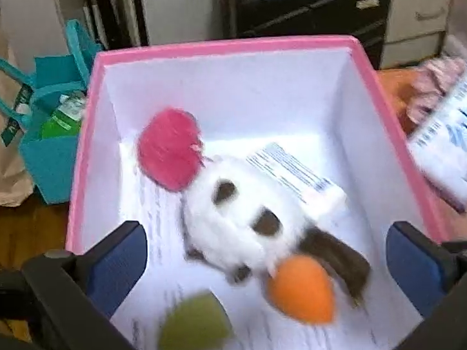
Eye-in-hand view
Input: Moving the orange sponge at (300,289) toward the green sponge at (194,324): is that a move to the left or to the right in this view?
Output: left
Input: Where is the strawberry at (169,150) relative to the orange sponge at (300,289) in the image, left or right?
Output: left
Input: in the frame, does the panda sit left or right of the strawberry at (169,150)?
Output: right
